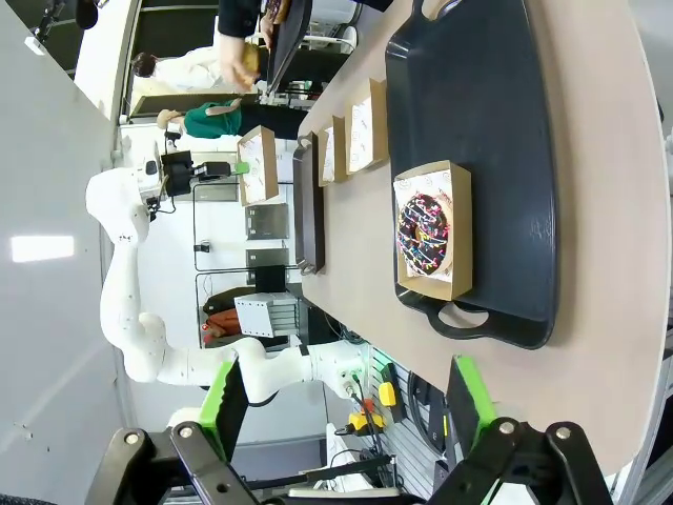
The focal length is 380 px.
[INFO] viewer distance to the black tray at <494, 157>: 0.35 meters
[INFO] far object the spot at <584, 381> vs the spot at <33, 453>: The spot at <33, 453>
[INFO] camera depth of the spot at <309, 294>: 1.20 meters
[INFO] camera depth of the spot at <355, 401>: 1.10 meters
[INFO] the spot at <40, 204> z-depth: 2.34 meters
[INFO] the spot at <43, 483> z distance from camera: 1.77 meters
